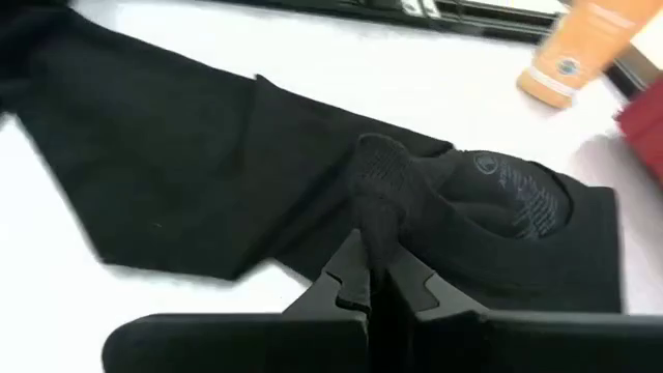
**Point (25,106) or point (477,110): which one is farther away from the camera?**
point (477,110)

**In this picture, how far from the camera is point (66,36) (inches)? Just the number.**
12.8

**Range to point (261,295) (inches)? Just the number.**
9.0

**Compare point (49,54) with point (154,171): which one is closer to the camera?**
point (154,171)

